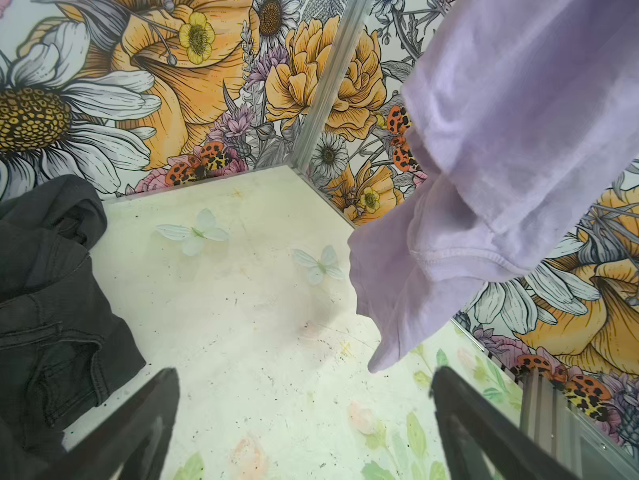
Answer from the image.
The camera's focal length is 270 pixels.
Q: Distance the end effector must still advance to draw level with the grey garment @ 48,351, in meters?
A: 0.108
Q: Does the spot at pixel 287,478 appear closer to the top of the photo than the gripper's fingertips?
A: no
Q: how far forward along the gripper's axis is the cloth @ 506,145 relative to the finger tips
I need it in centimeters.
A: 8.9
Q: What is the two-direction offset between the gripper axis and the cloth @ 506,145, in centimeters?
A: right: 11.2; up: 6.1
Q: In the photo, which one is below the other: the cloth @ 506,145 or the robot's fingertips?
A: the robot's fingertips
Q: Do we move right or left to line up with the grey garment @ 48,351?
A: left
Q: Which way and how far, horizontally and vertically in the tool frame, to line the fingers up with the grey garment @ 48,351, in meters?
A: left: 0.224; down: 0.106
